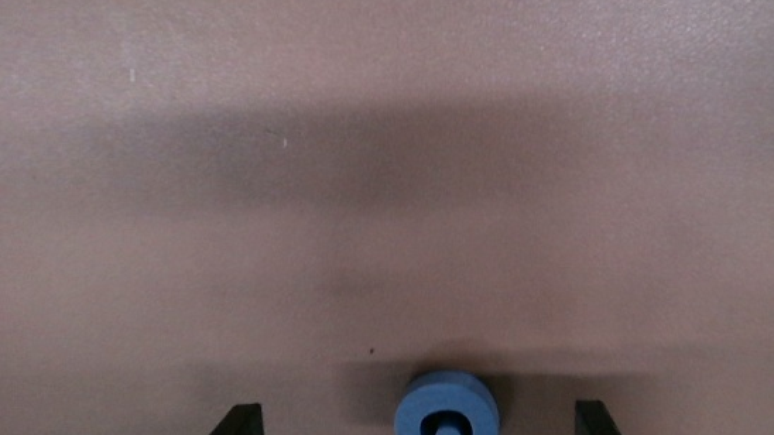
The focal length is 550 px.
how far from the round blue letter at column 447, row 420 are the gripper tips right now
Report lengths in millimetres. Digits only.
9
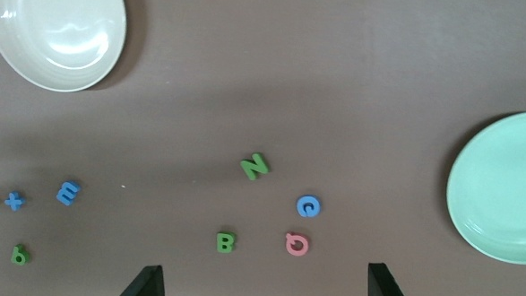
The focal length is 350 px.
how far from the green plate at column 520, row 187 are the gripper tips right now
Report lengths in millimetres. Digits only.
417
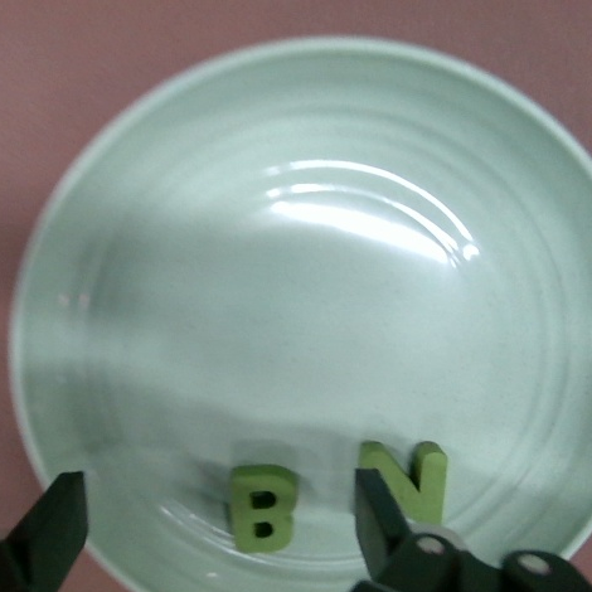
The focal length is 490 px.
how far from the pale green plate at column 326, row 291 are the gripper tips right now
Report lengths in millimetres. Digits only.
74
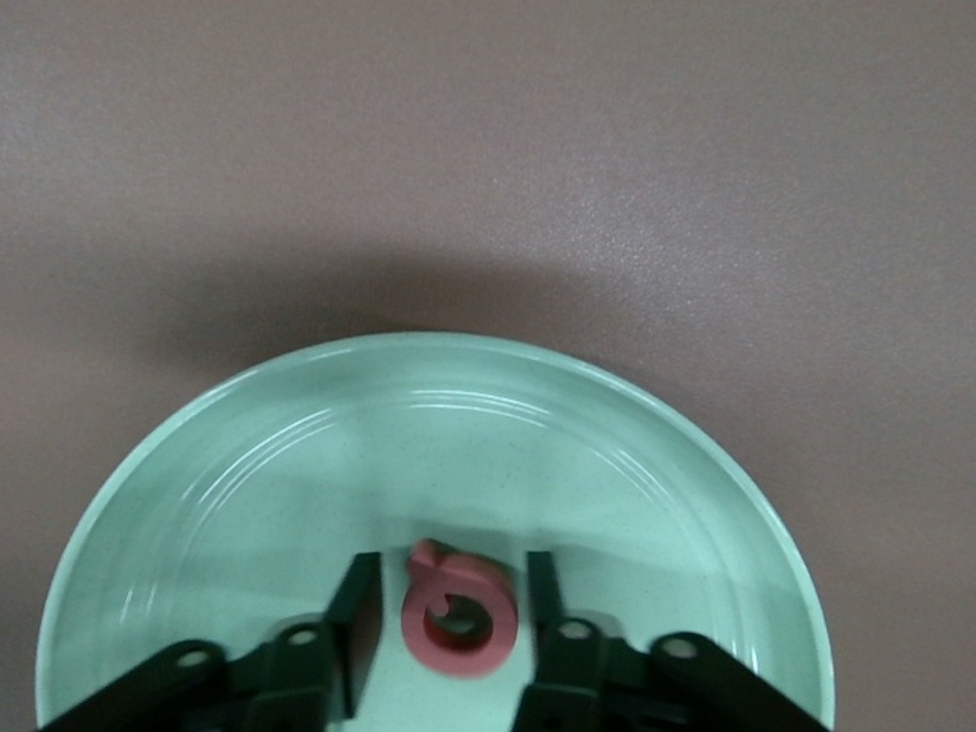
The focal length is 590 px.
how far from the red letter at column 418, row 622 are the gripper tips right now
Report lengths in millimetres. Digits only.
19
